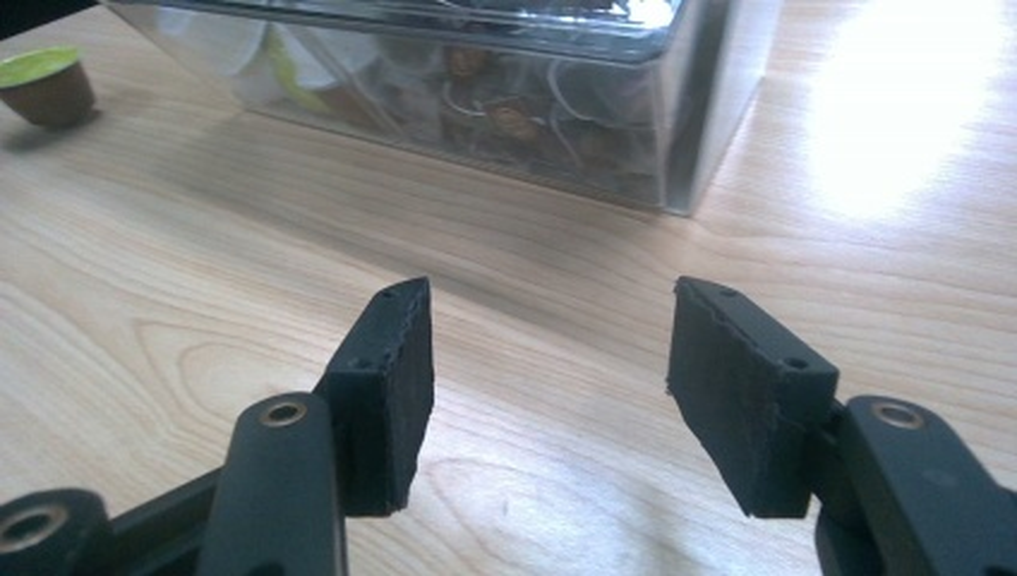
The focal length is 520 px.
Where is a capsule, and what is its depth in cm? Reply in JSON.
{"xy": [44, 80], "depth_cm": 28.1}
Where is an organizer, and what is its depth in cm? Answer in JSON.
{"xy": [478, 82], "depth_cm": 17.1}
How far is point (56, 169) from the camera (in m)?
0.278
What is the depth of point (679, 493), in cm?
12.8
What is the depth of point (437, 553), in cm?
12.4
